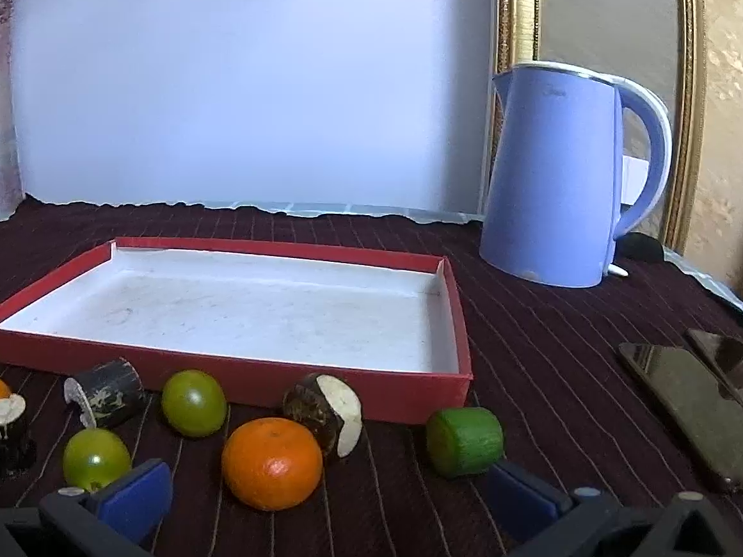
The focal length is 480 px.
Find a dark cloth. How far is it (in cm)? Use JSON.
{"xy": [384, 525], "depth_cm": 18.3}
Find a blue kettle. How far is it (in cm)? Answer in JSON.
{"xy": [555, 219], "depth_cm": 42.4}
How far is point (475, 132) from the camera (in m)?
0.814
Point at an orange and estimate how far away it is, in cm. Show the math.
Position in the image: (271, 456)
Endpoints: (222, 464), (322, 464)
Apparent span = 322 - 222 = 100 px
Actual span ≈ 4.1 cm
Depth = focal length * actual span / apparent span = 480 * 4.1 / 100 = 19.7 cm
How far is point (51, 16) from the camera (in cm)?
82.8
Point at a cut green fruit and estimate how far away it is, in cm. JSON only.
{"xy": [463, 438], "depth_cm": 20.0}
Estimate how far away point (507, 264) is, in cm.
46.7
